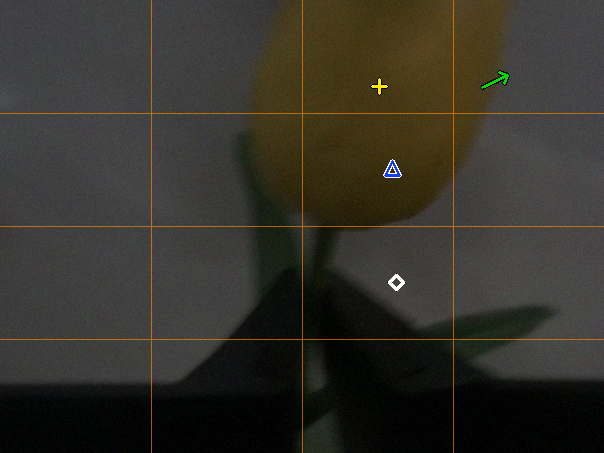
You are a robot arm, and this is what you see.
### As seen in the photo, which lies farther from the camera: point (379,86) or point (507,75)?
point (507,75)

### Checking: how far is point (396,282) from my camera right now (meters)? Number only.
0.178

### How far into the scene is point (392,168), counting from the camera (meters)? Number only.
0.080

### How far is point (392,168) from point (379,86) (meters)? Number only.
0.014

